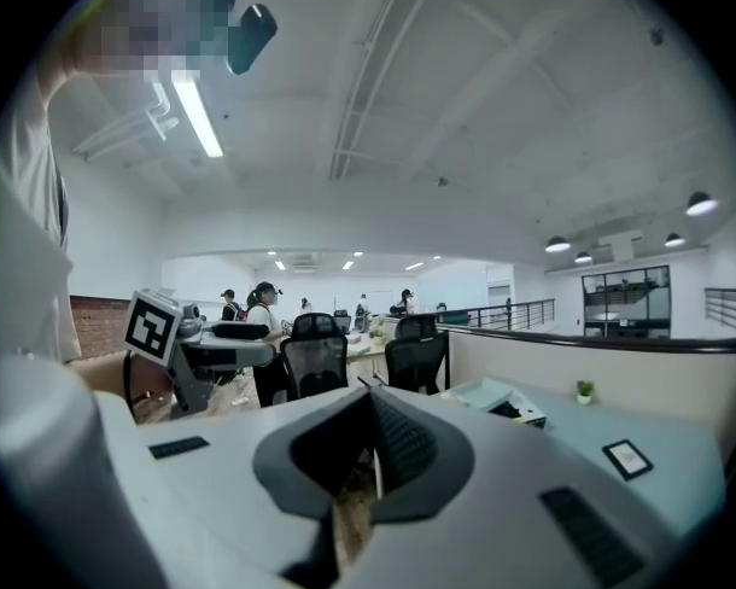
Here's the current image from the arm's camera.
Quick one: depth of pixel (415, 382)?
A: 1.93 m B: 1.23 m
B: 1.23 m
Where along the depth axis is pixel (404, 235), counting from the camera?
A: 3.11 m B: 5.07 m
A: 3.11 m
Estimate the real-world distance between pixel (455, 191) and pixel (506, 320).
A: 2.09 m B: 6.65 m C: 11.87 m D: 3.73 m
D: 3.73 m
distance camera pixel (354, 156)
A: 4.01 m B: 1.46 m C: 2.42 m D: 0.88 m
C: 2.42 m
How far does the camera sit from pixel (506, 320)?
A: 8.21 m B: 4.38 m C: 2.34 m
B: 4.38 m
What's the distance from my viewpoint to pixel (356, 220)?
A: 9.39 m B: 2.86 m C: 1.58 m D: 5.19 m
B: 2.86 m
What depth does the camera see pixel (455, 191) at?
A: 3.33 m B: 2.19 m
A: 3.33 m
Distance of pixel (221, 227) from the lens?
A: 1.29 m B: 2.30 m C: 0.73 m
B: 2.30 m
